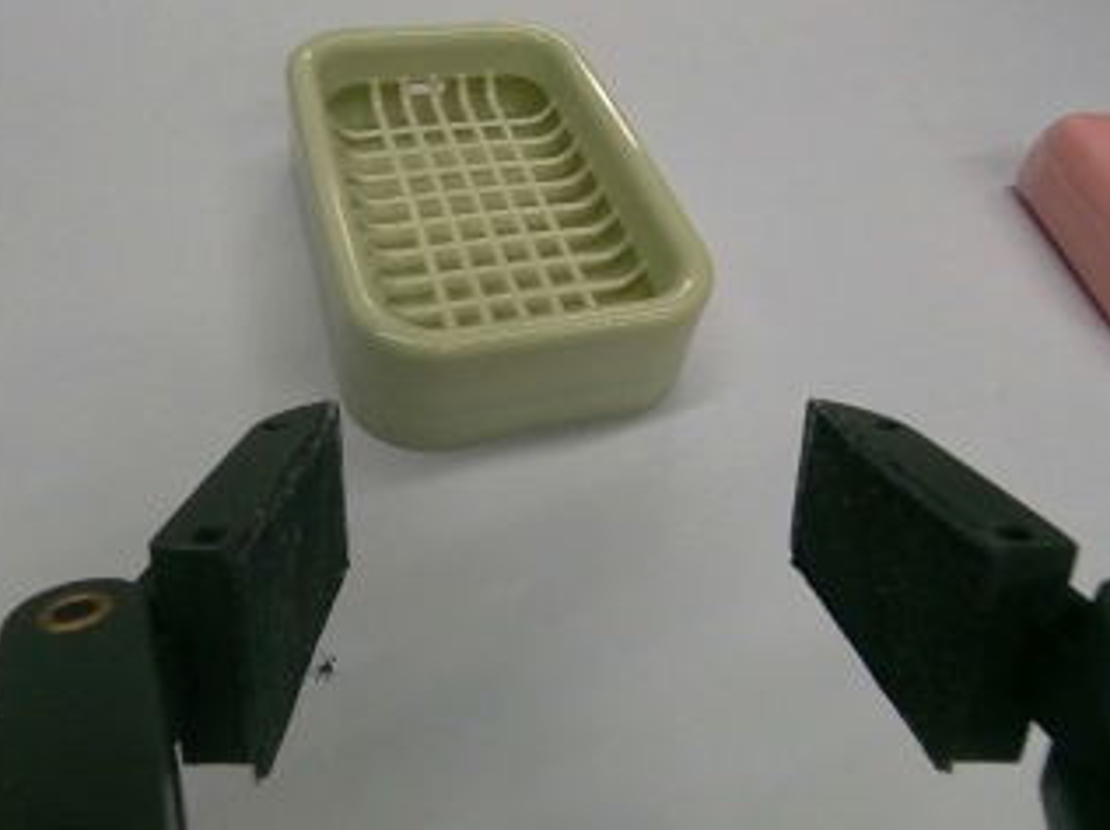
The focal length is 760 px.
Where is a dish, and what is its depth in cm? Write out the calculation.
Pixel: (495, 229)
Edge pixels: (315, 254), (666, 188)
Size in the image = √((666 - 315)² + (254 - 188)²) = 357 px
Physical size ≈ 8.7 cm
Depth = focal length · physical size / size in the image = 760 · 8.7 / 357 = 18.5 cm
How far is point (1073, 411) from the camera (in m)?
0.203
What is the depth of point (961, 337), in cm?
21.5
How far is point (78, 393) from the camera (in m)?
0.175
